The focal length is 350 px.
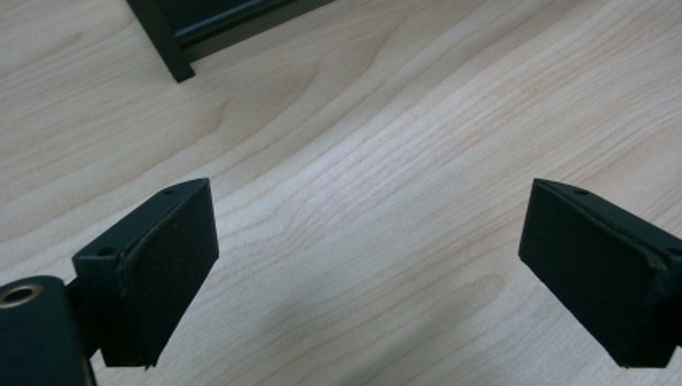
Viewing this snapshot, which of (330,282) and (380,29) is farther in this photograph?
(380,29)

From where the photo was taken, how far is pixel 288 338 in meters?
0.106

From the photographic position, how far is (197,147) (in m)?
0.141

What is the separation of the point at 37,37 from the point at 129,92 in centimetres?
7.2

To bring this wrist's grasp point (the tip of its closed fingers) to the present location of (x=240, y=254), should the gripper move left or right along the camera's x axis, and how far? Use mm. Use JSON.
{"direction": "left", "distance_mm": 44}

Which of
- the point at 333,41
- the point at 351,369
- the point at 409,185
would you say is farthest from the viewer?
the point at 333,41

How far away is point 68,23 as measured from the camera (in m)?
0.184

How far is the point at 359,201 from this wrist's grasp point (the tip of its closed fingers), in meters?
0.016

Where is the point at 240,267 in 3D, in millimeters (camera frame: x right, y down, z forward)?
(-34, 25, 116)

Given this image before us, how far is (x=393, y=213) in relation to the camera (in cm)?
12.6

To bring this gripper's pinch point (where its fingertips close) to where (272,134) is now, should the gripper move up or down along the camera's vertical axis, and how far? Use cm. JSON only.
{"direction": "up", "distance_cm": 3.2}

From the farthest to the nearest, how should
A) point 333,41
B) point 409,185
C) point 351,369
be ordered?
point 333,41
point 409,185
point 351,369

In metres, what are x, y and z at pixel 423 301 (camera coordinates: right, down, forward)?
(0.026, 0.035, 0.111)

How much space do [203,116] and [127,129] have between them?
0.031 metres

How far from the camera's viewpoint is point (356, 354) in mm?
104

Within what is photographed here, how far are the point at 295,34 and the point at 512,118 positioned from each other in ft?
0.363

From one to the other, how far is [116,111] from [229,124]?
51 mm

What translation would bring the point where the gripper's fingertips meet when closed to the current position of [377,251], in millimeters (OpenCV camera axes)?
(3, 12, 6)

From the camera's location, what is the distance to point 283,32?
0.577 feet

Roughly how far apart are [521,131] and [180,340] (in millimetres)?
148

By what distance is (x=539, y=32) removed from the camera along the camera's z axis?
6.84 inches

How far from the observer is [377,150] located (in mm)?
140

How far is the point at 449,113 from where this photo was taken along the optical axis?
0.490 feet

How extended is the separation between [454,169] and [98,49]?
0.592 feet

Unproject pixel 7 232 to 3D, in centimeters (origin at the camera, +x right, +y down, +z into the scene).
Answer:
(-11.8, 1.4, 12.3)

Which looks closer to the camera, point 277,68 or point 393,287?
point 393,287

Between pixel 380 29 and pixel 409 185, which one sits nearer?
pixel 409 185
